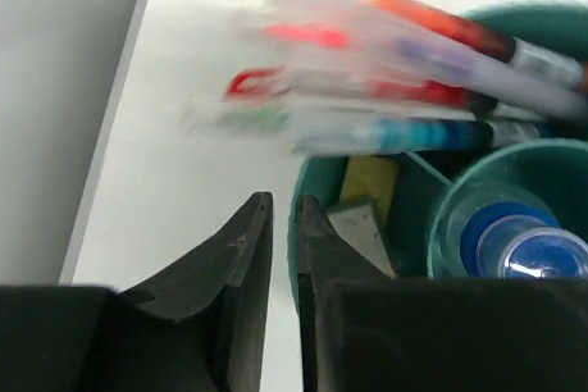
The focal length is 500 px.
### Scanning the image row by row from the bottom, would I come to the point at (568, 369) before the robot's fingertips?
Yes

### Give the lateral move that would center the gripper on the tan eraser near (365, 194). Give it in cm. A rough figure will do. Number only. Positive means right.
3

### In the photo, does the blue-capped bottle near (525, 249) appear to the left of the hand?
No

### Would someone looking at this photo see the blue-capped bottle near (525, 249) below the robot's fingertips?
Yes

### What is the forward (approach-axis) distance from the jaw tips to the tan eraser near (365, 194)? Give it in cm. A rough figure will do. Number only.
3

